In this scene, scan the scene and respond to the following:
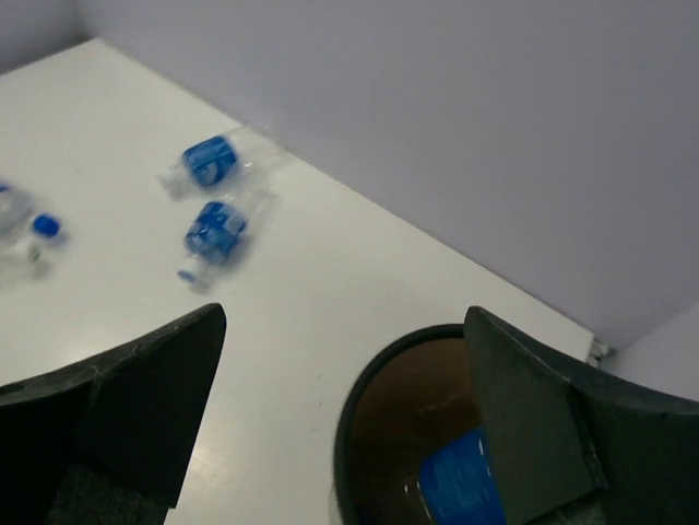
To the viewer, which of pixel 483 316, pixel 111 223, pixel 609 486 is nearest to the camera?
pixel 609 486

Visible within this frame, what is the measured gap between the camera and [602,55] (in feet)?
1.35

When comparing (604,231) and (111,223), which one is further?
(111,223)

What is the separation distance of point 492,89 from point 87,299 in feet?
1.86

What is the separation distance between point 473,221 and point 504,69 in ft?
0.75

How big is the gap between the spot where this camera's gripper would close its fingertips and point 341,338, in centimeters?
42.7

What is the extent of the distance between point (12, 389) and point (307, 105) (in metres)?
0.67

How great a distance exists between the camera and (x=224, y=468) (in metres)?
0.46

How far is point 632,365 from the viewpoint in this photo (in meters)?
0.56

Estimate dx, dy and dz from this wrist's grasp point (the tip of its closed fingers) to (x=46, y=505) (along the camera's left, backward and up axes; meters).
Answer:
(0.046, 0.079, -0.021)

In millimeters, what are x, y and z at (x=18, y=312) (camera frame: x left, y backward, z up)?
(423, -526, -65)

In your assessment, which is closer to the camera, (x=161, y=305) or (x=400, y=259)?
(x=161, y=305)

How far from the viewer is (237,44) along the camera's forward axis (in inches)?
27.44

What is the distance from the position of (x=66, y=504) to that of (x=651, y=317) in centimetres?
66.4

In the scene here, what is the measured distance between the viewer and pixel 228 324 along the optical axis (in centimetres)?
55.5

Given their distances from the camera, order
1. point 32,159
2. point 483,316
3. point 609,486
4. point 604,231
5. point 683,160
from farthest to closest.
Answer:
point 32,159, point 604,231, point 683,160, point 483,316, point 609,486

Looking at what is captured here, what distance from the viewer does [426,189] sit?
2.164 feet

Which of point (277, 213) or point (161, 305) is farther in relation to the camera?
point (277, 213)

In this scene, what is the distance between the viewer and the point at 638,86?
1.351ft

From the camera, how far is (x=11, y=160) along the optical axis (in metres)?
0.65

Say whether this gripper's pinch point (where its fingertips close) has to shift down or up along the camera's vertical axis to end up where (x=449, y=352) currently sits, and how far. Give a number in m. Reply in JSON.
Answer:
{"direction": "down", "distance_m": 0.056}

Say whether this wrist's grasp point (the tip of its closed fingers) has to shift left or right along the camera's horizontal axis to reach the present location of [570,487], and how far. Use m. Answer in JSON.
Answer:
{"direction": "right", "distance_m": 0.043}

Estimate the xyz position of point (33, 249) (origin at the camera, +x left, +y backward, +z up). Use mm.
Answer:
(442, -575, 13)

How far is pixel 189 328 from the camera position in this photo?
120 millimetres

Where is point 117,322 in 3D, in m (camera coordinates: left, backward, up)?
(0.305, -0.537, -0.079)

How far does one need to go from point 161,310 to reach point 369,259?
11.57 inches

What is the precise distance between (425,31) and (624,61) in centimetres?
21.5
